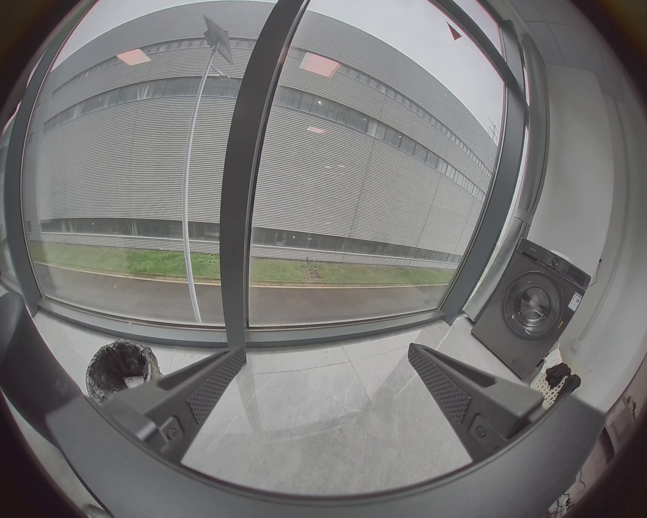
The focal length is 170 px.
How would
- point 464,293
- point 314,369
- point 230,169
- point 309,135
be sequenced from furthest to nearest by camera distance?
point 464,293
point 314,369
point 309,135
point 230,169

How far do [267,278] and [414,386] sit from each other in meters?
0.80

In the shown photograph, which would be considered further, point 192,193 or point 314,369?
point 314,369

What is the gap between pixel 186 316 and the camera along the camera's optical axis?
0.61 m

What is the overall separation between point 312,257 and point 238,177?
0.40 m

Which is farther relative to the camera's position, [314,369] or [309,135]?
[314,369]

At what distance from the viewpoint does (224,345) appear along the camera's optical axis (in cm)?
63.1

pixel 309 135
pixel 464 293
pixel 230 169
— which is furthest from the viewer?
pixel 464 293

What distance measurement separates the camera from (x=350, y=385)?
24.06 inches

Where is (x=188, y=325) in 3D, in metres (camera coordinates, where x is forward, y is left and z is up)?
(0.623, 0.589, -0.288)

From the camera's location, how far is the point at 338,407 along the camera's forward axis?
1.705ft

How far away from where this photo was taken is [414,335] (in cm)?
94.1

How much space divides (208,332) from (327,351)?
1.763ft

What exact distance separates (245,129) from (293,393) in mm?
801

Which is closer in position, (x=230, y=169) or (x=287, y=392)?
(x=230, y=169)

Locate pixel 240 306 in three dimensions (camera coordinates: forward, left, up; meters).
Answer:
(0.472, 0.239, -0.136)

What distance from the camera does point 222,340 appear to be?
628 millimetres

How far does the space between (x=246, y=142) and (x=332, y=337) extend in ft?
2.69

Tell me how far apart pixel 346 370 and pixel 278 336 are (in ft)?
1.09

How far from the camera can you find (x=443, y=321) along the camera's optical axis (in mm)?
1115

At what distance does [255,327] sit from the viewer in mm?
735

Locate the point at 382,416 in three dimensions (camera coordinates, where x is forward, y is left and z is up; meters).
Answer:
(0.495, -0.222, -0.583)

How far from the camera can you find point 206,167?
1.375 ft
